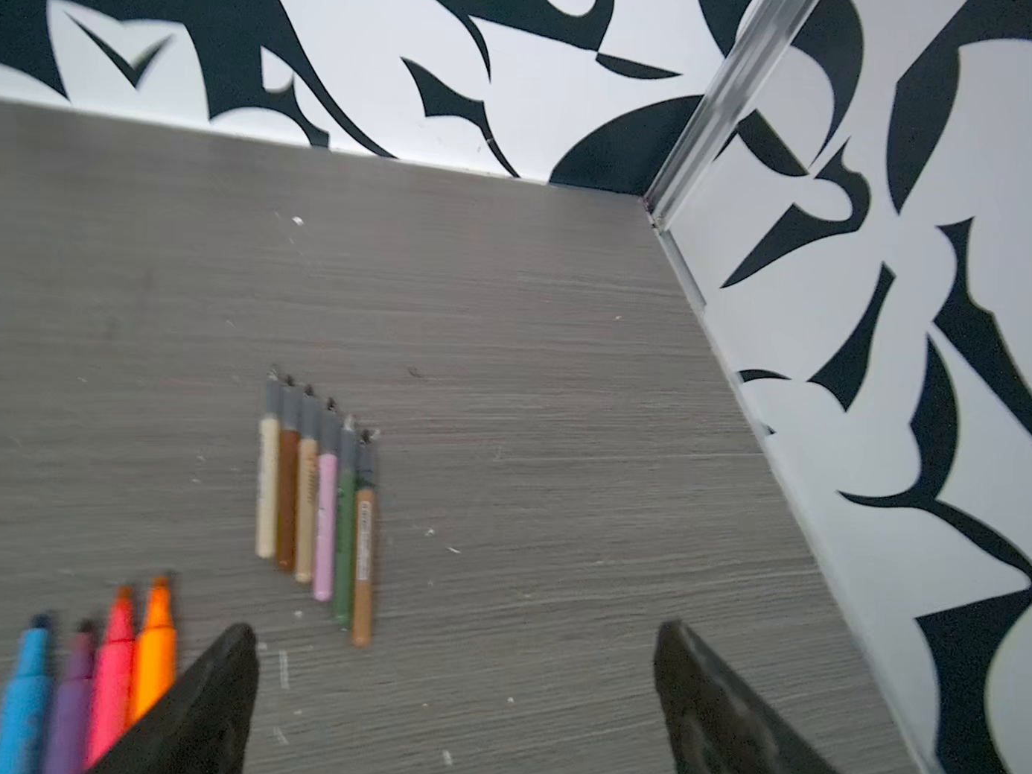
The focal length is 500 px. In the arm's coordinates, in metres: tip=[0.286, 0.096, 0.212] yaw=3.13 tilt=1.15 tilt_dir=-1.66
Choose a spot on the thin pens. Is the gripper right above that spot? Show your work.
Thin pens: pixel (325, 500)
Spot straight below the gripper: (396, 738)
Error right in the image ≈ -0.056 m
Error up in the image ≈ 0.108 m
Image right, in the arm's axes = (cos(yaw), sin(yaw)) = (cos(3.13), sin(3.13)) = (-1.000, 0.012)
Image up, in the arm's axes = (-sin(yaw), cos(yaw)) = (-0.012, -1.000)
Move = error right · image right + error up · image up = -0.056 · (-1.000, 0.012) + 0.108 · (-0.012, -1.000) = (0.055, -0.109) m
Target = tip + move = (0.286, 0.096) + (0.055, -0.109) = (0.341, -0.013) m
Length of the move = √(0.055² + (-0.109)²) = 0.122 m
Lined up (within 0.02 m)? 0.122 ≥ 0.02, so no
